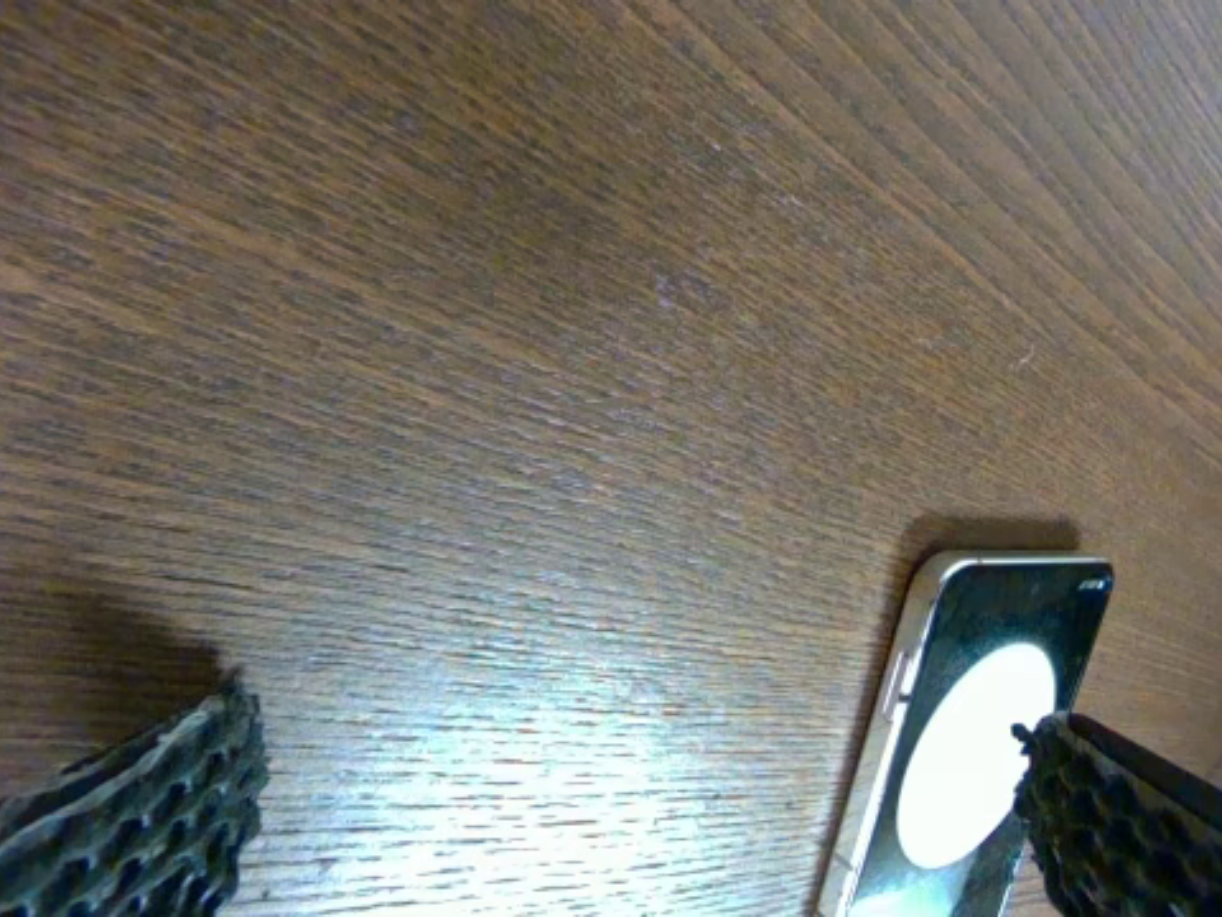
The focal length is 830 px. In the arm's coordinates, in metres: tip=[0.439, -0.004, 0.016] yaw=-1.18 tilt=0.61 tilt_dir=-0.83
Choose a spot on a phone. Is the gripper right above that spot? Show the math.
Phone: at (1004, 610)
Where the gripper would land: (533, 646)
Error right in the image ≈ 0.106 m
Error up in the image ≈ -0.018 m (measured parallel to the ground, though from here the point appears above the landing spot)
Image right, in the arm's axes = (cos(yaw), sin(yaw)) = (cos(-1.18), sin(-1.18)) = (0.381, -0.925)
Image up, in the arm's axes = (-sin(yaw), cos(yaw)) = (0.925, 0.381)
Move = error right × image right + error up × image up = 0.106 × (0.381, -0.925) + (-0.018) × (0.925, 0.381) = (0.024, -0.105) m
New position = tip + move = (0.439, -0.004) + (0.024, -0.105) = (0.463, -0.109) m
Length of the move = √(0.024² + (-0.105)²) = 0.108 m
Lined up (within 0.02 m)? 0.108 ≥ 0.02, so no
